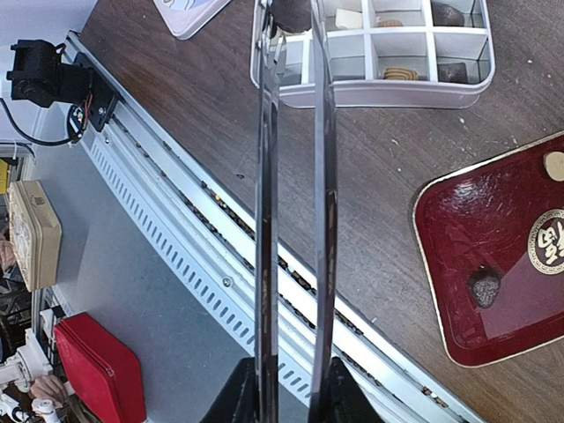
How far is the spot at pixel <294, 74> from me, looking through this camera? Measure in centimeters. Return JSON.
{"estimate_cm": 25}
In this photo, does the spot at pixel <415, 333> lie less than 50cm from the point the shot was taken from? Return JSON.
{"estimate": true}
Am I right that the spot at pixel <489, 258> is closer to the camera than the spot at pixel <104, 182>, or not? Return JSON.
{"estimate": true}
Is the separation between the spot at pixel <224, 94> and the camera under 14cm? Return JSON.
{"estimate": false}
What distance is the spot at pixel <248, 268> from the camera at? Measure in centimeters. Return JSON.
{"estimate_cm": 31}
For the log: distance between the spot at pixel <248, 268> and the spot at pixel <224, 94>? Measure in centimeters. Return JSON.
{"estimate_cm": 18}
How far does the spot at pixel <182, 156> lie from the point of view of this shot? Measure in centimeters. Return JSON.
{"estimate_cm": 33}
